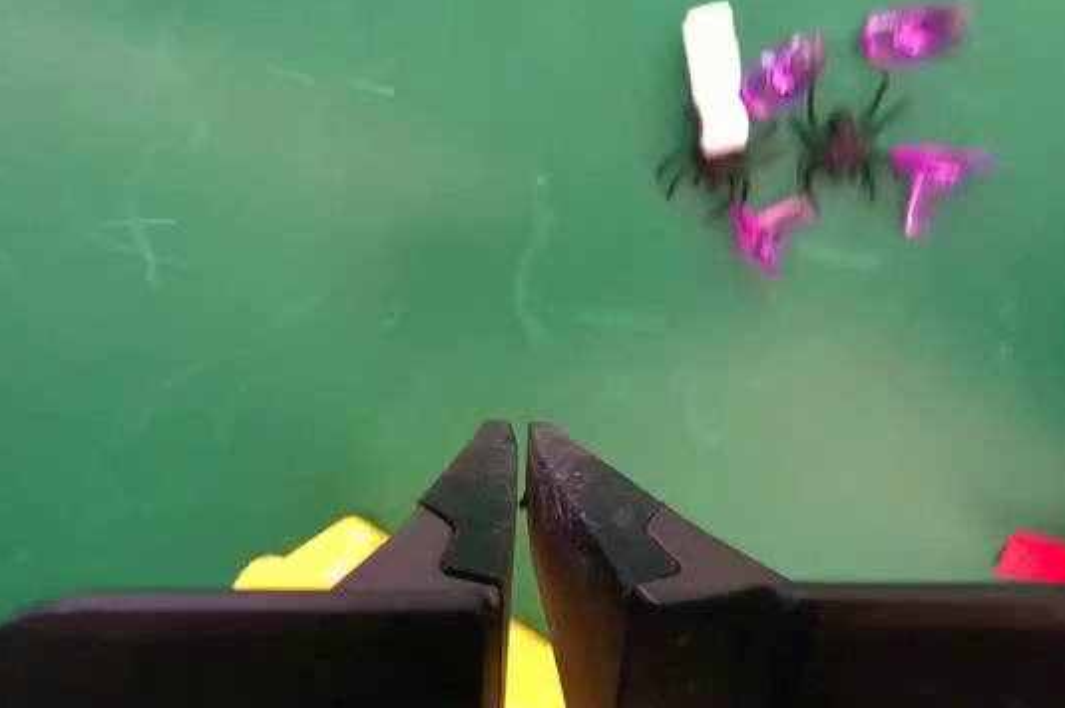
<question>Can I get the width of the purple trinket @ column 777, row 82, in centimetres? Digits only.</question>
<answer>1.5</answer>
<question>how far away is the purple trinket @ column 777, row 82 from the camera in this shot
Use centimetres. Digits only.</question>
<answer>17.3</answer>
